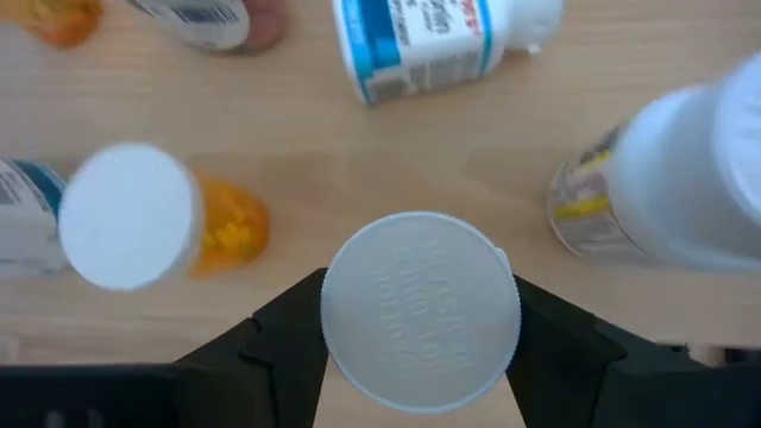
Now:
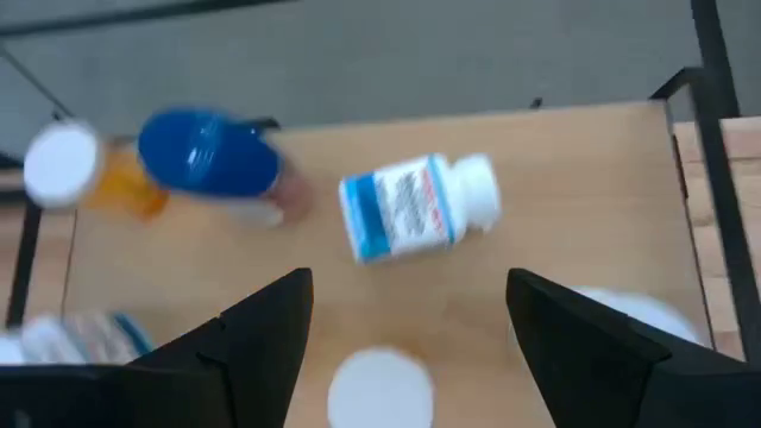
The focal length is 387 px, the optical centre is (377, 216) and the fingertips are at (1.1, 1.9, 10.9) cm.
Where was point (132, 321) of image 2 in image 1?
[44, 170]
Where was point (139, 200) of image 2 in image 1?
[57, 12]
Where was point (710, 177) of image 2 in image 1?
out of view
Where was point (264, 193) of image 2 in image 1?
out of view
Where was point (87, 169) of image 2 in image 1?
out of view
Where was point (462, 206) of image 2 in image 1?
[506, 3]
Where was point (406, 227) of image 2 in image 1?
[424, 20]
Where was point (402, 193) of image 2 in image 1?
out of view
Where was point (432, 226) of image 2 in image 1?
[463, 19]
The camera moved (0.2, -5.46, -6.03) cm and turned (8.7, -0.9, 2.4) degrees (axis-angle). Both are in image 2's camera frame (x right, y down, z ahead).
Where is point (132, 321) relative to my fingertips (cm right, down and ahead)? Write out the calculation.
In image 1: (44, 170)
Lens distortion: small
With the camera's turn undone = (44, 170) rotated by (-8.7, 0.9, -2.4) degrees = (55, 243)
Parallax in y = 243 - 321 = -78 px
Pixels from centre = 243 - 216 = 27 px
Depth = (focal length × move down - pixels from centre × move ahead) / parallax = (387 × (-5.46) - 27 × (-6.03)) / (-78) = (-2113.02 - (-162.81)) / (-78) = -1950.21 / (-78) = 25.0 cm
Right of the camera ≈ -16.0 cm
Down from the camera ≈ 6.8 cm
From the fingertips = (right, down, depth) - fingertips = (-16.0, 6.8, 25.0) - (1.1, 1.9, 10.9) = (-17.1, 4.9, 14.1) cm
Between the fingers? no
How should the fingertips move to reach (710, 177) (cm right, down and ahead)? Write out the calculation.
In image 1: out of view, so can't triangulate
Depth ≈ 19.0 cm
Right of the camera ≈ 16.6 cm
Down from the camera ≈ -2.0 cm
From the fingertips = (right, down, depth) - fingertips = (16.6, -2.0, 19.0) - (1.1, 1.9, 10.9) = (15.5, -3.9, 8.1) cm
Between the fingers? no
